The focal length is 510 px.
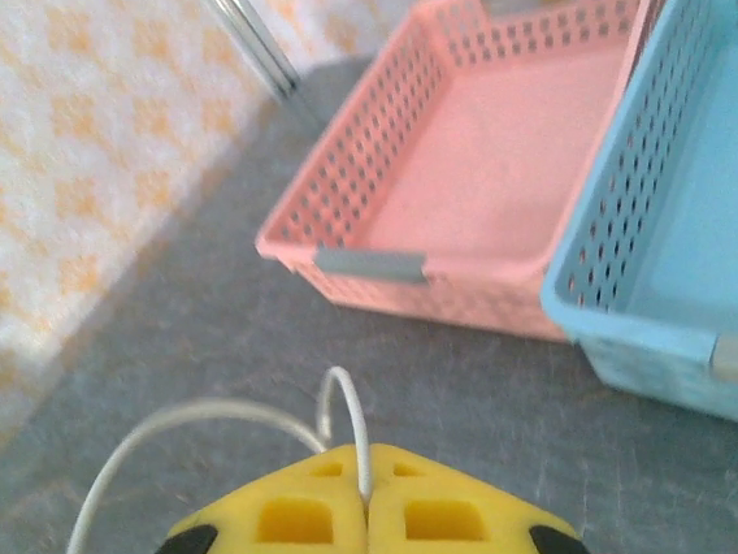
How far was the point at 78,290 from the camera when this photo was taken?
0.63 metres

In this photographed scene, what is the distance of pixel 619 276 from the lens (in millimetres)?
262

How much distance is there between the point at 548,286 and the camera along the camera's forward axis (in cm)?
21.0

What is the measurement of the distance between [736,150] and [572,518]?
23.3 centimetres

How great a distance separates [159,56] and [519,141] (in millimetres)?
498

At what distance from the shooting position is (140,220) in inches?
26.45

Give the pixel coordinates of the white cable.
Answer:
(359, 431)

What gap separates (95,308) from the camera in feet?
2.12

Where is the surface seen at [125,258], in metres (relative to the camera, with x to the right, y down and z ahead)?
(-0.319, -0.025, 0.664)

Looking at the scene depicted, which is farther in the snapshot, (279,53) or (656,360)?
(279,53)

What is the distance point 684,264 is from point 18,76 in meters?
0.66

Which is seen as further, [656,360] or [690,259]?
[690,259]

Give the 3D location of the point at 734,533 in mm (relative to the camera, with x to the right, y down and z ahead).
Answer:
(145, 102, 199)

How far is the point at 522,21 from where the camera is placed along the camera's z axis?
1.393 feet

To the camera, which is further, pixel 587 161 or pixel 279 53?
pixel 279 53

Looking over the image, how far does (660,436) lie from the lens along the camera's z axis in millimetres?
232

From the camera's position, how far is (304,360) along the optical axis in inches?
14.98

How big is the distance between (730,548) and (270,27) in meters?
0.75
